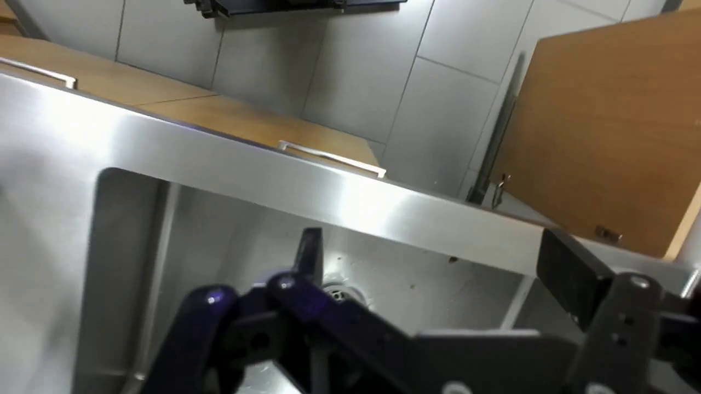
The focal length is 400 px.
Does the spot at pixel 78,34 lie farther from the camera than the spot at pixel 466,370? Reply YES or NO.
YES
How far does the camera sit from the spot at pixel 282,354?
11.6 cm from the camera.
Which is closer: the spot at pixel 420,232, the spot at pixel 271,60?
Pretty sure it's the spot at pixel 420,232.
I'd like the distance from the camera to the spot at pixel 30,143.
49.9 cm.
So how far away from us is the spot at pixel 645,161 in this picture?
It's about 76.9 cm away.
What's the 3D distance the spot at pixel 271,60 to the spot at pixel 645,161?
Roughly 106.7 cm in a straight line.
